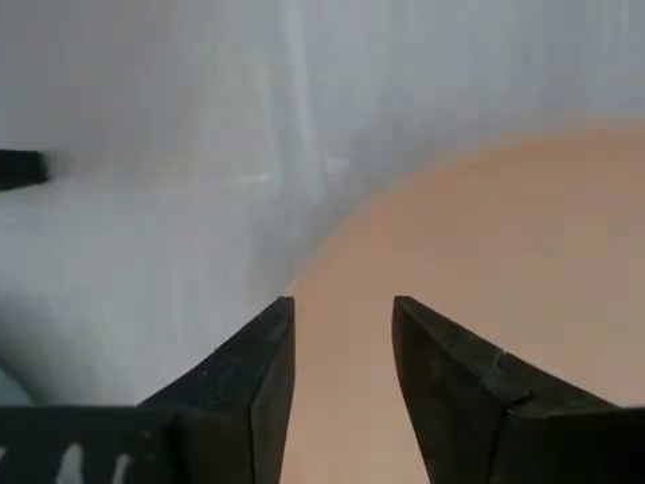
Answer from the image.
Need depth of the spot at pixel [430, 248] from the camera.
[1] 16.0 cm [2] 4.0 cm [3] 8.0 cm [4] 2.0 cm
1
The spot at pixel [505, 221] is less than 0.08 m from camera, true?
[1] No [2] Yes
1
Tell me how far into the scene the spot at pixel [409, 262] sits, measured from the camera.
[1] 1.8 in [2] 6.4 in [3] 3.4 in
2
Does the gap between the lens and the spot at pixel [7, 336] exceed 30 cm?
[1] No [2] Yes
1
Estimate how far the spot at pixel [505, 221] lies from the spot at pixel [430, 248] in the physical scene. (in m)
0.027 m
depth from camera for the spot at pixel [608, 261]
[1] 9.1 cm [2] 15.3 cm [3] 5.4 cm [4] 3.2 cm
2
